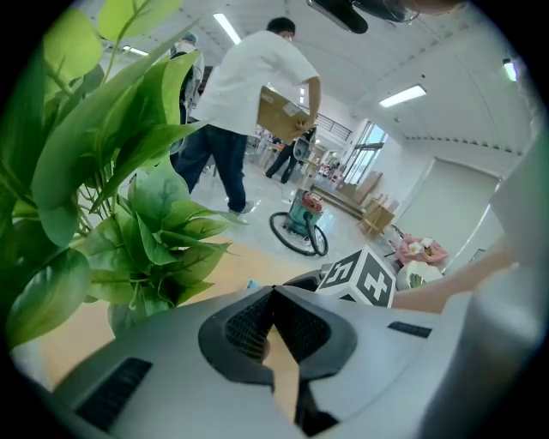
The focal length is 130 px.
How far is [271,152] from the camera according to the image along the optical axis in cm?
328.8

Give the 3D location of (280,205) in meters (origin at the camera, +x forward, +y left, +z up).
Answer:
(1.875, -0.110, 0.232)

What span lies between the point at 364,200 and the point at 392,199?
1937 millimetres

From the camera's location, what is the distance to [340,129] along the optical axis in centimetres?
518.6

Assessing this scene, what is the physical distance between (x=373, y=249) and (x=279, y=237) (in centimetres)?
197.8

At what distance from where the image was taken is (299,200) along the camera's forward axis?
4.360 feet

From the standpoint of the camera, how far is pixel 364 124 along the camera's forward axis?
4697 mm

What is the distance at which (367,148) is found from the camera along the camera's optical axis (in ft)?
15.14

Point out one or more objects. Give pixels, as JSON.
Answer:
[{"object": "person", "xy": [249, 86]}]

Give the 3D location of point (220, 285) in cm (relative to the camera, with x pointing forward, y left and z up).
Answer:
(24.8, 11.0, -13.8)

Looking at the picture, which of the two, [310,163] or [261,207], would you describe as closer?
[261,207]

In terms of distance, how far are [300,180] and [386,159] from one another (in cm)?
304.0

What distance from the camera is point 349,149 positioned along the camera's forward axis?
214.06 inches

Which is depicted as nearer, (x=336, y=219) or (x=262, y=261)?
(x=262, y=261)

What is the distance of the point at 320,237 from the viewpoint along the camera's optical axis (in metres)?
1.53

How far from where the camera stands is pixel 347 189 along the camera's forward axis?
4.31 metres

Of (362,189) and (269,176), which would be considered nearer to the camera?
(269,176)

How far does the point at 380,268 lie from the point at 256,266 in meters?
0.27
